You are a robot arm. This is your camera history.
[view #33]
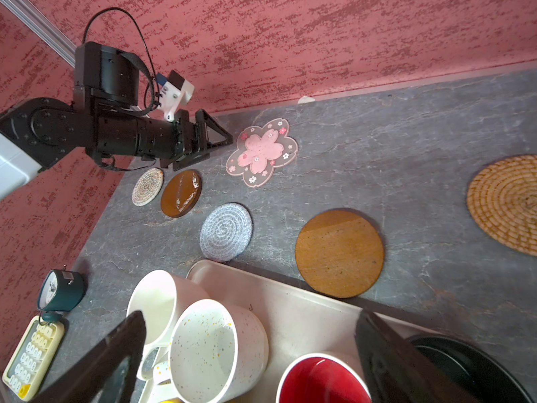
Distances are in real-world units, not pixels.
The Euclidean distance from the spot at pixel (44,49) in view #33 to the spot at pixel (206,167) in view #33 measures fifty-one centimetres.
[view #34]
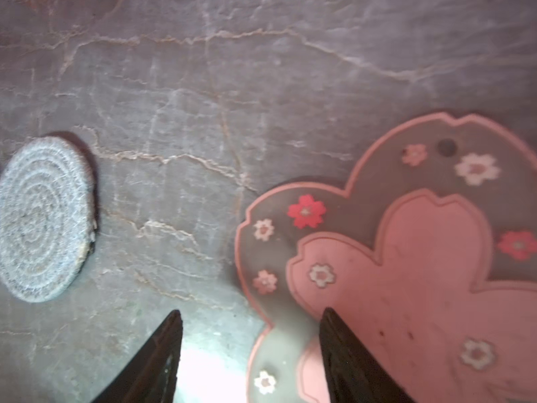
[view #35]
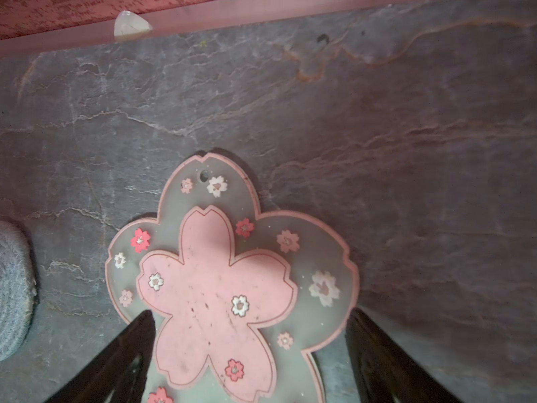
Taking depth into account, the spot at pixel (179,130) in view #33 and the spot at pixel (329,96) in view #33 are thirty-one centimetres apart.
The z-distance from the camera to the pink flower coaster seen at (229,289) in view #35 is twelve centimetres.
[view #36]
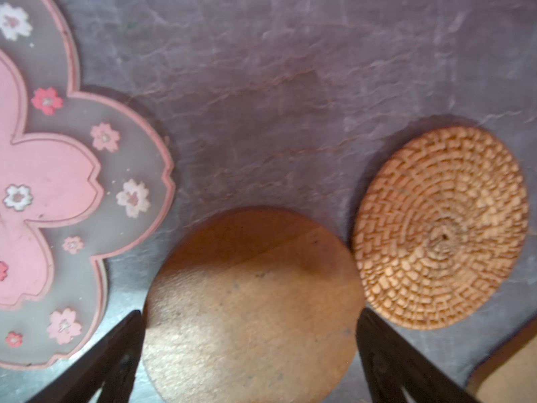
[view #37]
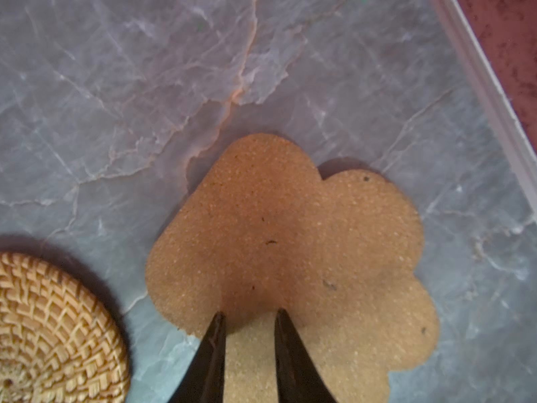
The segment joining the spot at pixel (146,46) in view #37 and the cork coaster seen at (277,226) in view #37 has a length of ten centimetres.
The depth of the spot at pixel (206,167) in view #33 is fifty-one centimetres.
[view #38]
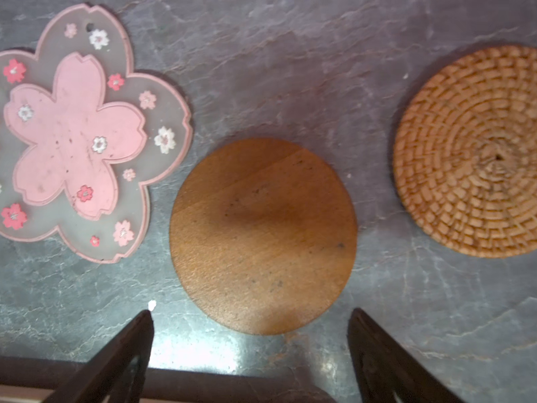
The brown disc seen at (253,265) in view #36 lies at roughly ten centimetres from the camera.
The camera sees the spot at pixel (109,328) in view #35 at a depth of fifteen centimetres.
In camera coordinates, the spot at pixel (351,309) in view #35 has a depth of eleven centimetres.
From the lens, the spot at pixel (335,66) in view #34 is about eleven centimetres away.
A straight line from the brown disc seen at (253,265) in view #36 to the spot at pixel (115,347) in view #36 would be six centimetres long.
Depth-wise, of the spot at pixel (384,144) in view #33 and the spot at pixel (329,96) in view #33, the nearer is the spot at pixel (384,144) in view #33.
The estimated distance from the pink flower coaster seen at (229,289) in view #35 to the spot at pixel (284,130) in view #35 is nine centimetres.
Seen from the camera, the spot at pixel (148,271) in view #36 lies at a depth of ten centimetres.
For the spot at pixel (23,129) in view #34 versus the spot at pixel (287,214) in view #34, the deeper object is the spot at pixel (23,129) in view #34.
